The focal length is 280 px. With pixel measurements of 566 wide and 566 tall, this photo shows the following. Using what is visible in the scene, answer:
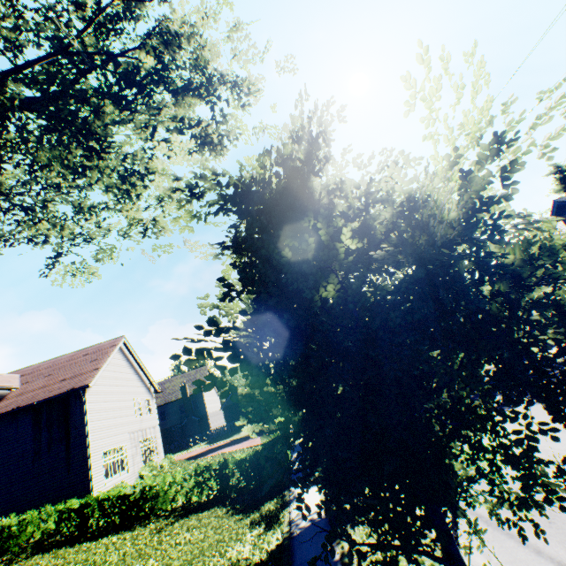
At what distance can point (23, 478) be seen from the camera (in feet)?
55.2

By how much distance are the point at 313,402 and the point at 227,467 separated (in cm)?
1334

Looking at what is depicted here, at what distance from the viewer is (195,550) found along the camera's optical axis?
881 cm

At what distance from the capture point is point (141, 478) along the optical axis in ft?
69.3

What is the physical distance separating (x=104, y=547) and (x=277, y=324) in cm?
1343

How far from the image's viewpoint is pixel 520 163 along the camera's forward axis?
1.81 metres

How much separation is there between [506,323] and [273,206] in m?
2.60

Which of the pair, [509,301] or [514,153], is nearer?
[514,153]

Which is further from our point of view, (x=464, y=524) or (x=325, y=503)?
(x=464, y=524)

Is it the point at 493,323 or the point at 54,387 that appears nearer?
the point at 493,323

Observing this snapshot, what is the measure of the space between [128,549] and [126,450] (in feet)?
42.1

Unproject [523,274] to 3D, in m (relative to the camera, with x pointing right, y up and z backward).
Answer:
(2.12, 0.07, -2.48)

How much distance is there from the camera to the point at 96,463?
17.5 m

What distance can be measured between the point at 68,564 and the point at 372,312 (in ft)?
47.8

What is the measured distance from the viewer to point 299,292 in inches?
113

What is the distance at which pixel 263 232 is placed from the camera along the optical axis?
3.85 m

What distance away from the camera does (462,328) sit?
2215mm

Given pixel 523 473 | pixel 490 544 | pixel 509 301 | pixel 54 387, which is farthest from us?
pixel 54 387

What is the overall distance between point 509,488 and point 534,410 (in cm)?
1225

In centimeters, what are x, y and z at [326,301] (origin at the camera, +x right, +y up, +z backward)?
(54, -22, -347)

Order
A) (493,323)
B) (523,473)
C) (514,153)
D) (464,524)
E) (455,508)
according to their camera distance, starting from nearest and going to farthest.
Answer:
(523,473) < (514,153) < (493,323) < (455,508) < (464,524)

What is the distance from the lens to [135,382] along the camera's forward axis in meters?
25.2

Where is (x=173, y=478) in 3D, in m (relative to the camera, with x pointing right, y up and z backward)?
(-5.20, -9.33, -13.48)
